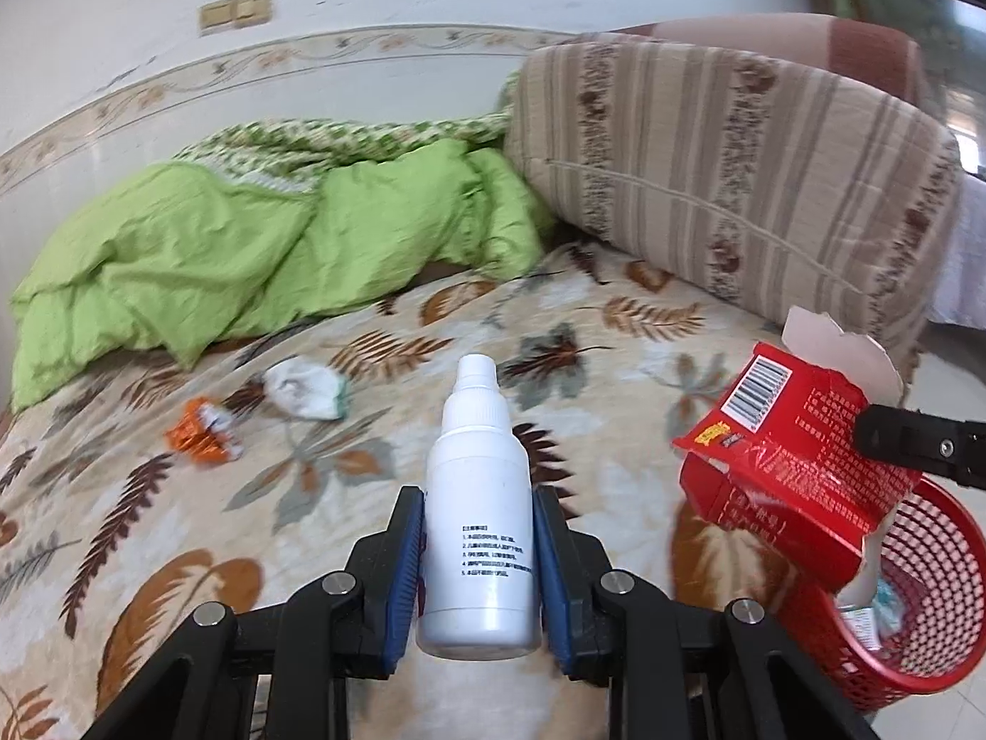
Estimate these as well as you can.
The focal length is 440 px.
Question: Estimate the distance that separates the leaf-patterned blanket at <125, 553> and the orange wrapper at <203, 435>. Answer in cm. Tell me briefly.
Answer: Looks like 14.1 centimeters.

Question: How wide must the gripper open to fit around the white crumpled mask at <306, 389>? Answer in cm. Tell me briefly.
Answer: Somewhere near 6.1 centimeters.

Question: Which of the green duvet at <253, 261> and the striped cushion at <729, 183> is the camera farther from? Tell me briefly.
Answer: That would be the green duvet.

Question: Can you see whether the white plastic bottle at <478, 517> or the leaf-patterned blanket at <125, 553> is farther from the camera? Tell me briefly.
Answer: I think the leaf-patterned blanket.

